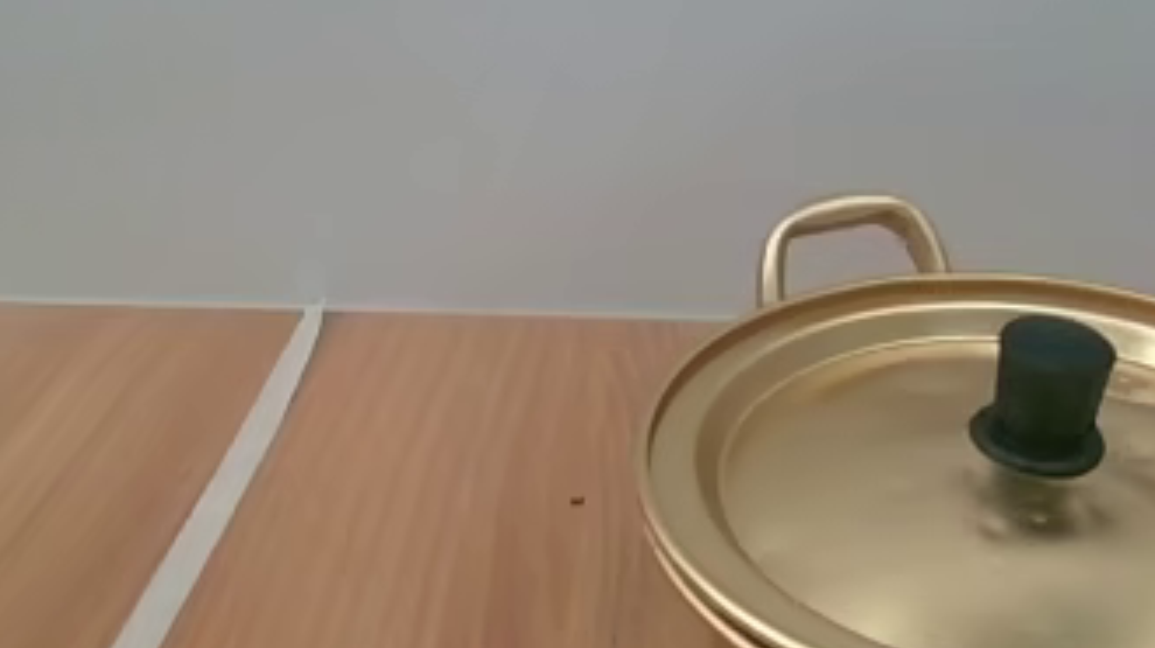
Operator: Need the round black knob's length. Reply in plain English.
Robot: The true length of the round black knob, not its pixel size, is 1.3 inches.
Operator: How wide should I open the fingers to get around the round black knob? Reply in plain English.
Robot: Width-wise, the round black knob comes in at 0.8 inches.
Operator: Tell me how far it is between the round black knob @ (1058, 362) and the pot @ (1069, 579). Reply in plain English.
Robot: The pot @ (1069, 579) lies at a distance from the round black knob @ (1058, 362) of about 1.7 inches.
